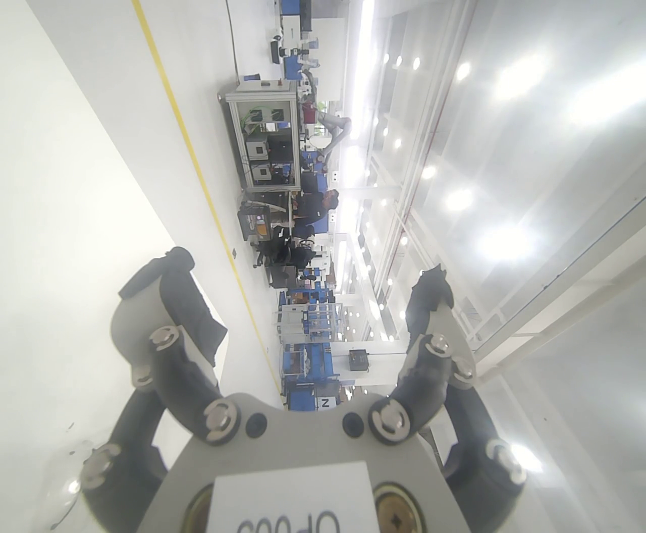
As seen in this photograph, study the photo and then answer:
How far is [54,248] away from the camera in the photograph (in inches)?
11.96

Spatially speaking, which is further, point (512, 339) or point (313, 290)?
point (313, 290)

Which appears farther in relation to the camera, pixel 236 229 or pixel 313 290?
pixel 313 290

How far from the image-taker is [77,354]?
0.330 meters

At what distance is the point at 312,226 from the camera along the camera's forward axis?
4.134 m

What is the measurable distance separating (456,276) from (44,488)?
5.379 metres

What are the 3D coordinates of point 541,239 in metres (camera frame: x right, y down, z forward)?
(3.124, -0.342, 3.052)

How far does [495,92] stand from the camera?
3.368 meters

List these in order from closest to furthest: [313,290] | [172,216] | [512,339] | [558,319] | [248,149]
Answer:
[172,216], [248,149], [558,319], [512,339], [313,290]

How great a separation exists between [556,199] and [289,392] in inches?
253.11

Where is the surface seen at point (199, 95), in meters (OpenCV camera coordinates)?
(-1.079, -1.639, 2.184)

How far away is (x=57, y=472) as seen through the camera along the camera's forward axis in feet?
0.980

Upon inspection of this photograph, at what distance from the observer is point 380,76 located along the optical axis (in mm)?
5426

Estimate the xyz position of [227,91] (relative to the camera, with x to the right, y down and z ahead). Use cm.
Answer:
(-106.5, -220.9, 287.5)

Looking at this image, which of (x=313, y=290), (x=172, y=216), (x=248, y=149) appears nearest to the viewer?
(x=172, y=216)

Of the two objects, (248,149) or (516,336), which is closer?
(248,149)

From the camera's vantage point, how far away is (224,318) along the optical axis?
2656mm

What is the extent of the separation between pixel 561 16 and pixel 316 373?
733.8 cm

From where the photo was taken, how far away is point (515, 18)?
3.047 meters

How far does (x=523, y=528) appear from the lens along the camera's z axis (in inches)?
136.88

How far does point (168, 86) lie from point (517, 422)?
21.710 feet

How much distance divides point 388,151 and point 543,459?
6.502m

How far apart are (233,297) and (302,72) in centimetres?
432.2
